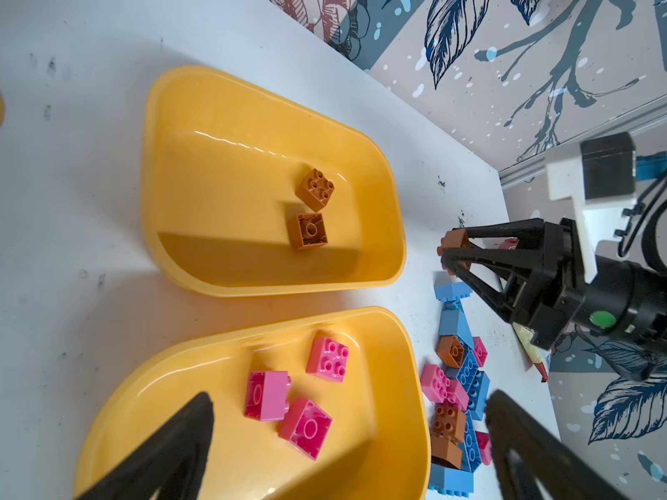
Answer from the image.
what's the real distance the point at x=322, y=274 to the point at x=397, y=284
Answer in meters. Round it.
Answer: 0.13 m
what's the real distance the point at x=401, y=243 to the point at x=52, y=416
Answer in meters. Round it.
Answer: 0.29 m
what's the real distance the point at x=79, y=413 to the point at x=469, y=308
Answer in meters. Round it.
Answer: 0.51 m
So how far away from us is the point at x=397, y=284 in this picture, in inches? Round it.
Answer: 15 in
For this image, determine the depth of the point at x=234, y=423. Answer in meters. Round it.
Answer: 0.22 m
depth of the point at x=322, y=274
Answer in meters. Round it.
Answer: 0.31 m
